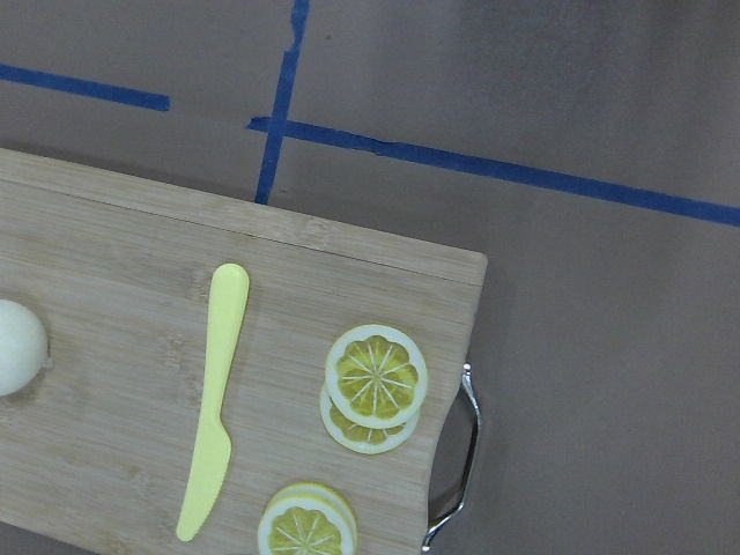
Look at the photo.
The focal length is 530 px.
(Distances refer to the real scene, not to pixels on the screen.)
Prompt: how far apart the spot at pixel (x=597, y=228) and the spot at pixel (x=180, y=193)
Tell me briefly.
Response: ~9.7 in

Prompt: how far apart the spot at pixel (x=219, y=417) and the spot at pixel (x=363, y=457)
Tell me briefly.
Response: ~3.6 in

Prompt: how far apart the spot at pixel (x=204, y=427) and the spot at pixel (x=592, y=481)
Tell me briefly.
Response: ~9.2 in

Prompt: How far away from the viewer does the spot at pixel (x=363, y=457) sit? Tell me briefly.
Response: Close to 12.4 in.

Prompt: Tell me if the spot at pixel (x=180, y=193) is beyond 8 in from the camera. Yes or no?
Response: Yes.

Prompt: Say the depth of the spot at pixel (x=219, y=417). Tell me briefly.
Response: I'd estimate 12.8 in.

